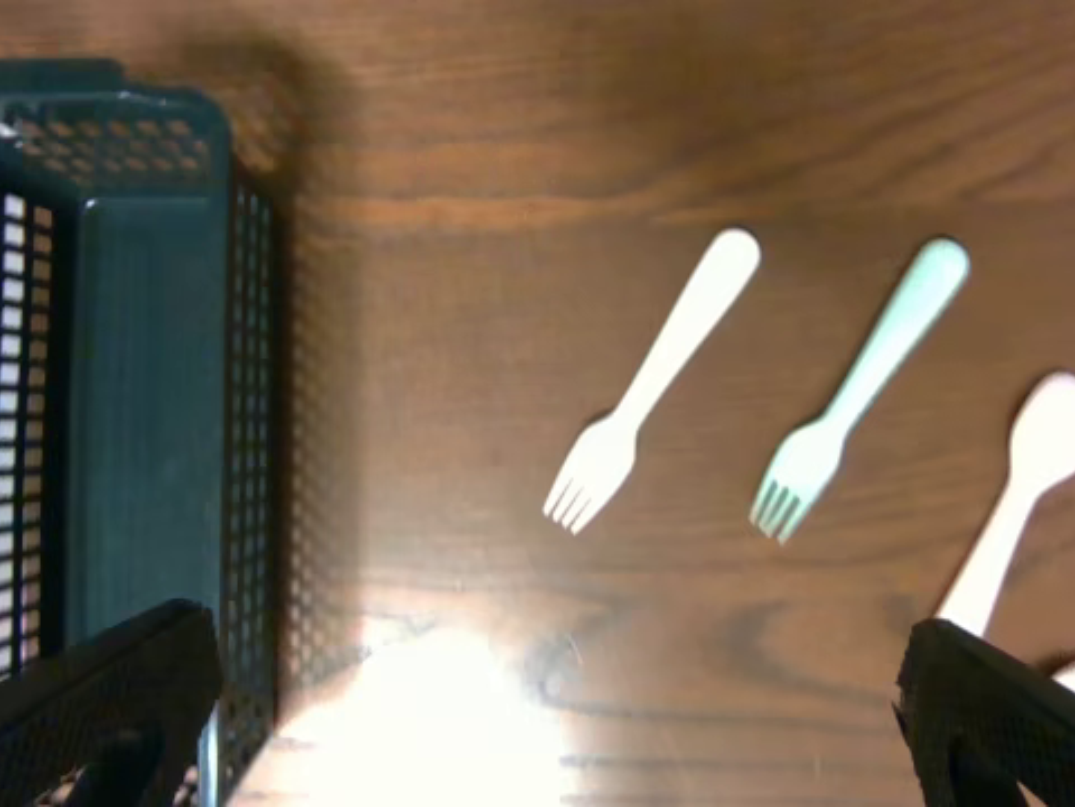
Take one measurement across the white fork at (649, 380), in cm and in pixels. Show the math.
True span ≈ 16.1 cm
Edges: (561, 522), (743, 231)
Span in the image = sqrt((743 - 561)^2 + (522 - 231)^2) = 343 px
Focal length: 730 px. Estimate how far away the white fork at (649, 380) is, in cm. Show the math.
Distance = focal length * true span / span in the image = 730 * 16.1 / 343 = 34.3 cm
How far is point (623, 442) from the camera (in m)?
0.343
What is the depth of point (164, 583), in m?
0.341
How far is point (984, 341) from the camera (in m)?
0.339
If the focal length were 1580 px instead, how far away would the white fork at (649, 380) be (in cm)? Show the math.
Distance = focal length * true span / span in the image = 1580 * 16.1 / 343 = 74.2 cm
